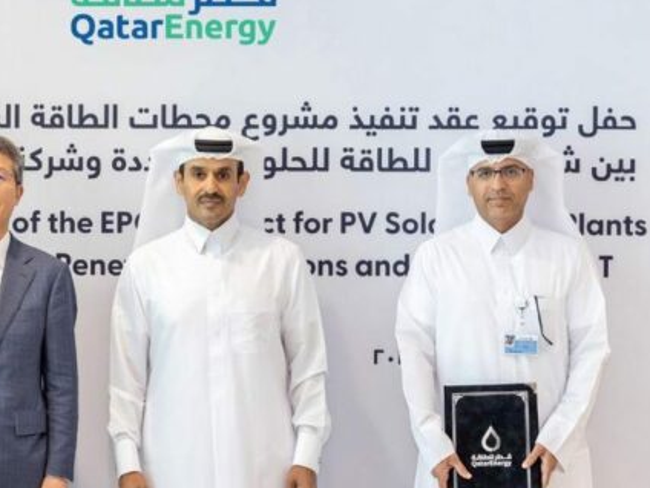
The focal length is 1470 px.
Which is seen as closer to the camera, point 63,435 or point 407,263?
point 63,435

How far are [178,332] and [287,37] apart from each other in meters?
1.18

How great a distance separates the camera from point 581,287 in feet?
15.9

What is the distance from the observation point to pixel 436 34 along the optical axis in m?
5.25

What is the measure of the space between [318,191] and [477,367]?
2.91 ft

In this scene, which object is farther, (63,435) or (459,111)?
(459,111)

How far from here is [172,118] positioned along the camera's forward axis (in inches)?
202

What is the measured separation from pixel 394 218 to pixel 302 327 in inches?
27.2

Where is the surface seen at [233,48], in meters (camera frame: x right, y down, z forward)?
(-0.32, -0.69, 5.18)

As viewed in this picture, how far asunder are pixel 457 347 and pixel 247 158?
0.91 m

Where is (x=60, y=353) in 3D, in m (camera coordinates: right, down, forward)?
(-0.81, 0.34, 4.44)

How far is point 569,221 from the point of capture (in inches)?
196

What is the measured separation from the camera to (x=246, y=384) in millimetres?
4654

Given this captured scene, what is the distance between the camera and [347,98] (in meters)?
5.21

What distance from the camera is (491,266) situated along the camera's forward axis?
483cm

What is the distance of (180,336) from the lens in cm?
467

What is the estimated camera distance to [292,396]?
4.75 meters

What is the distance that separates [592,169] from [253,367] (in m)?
1.48

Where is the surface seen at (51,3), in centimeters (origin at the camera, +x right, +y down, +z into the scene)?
(-96, -85, 511)

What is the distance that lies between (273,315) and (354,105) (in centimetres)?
91
